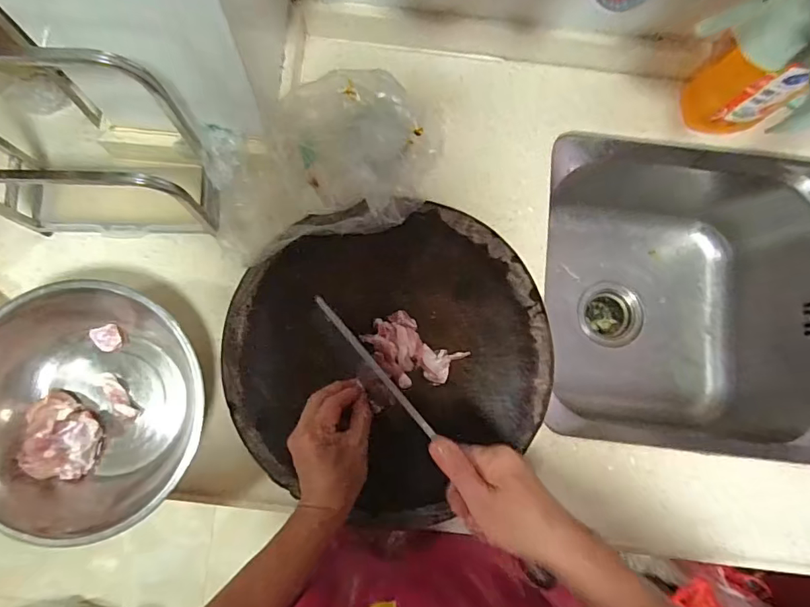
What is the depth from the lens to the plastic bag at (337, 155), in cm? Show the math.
Opposite edges: (217, 234), (436, 136)
Real span across the view ≈ 26.9 cm
Span in the image = √((436 - 217)² + (234 - 136)²) = 240 px
Focal length ≈ 480 px
Depth = focal length × real span / span in the image = 480 × 26.9 / 240 = 53.8 cm
